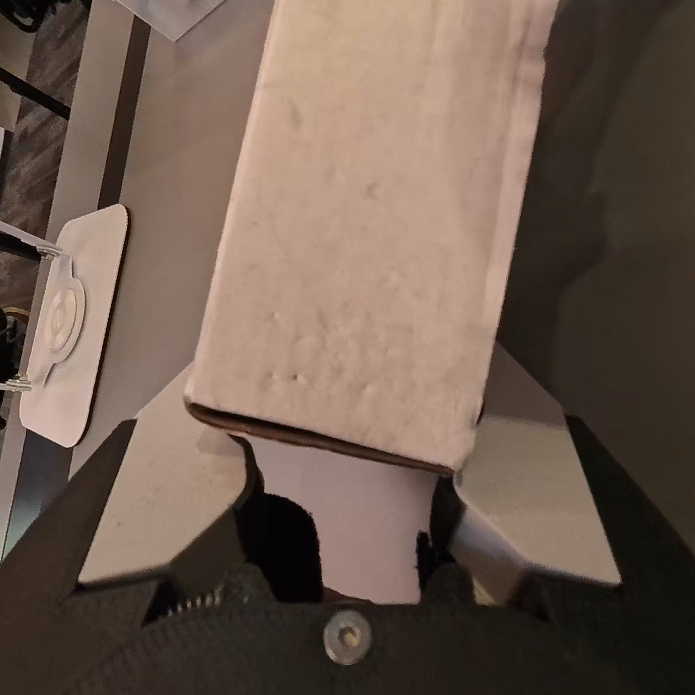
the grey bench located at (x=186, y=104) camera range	34.4 centimeters
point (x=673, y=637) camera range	5.1 centimeters
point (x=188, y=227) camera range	30.6 centimeters
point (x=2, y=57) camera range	417.7 centimeters
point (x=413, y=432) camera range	6.6 centimeters
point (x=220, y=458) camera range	7.8 centimeters
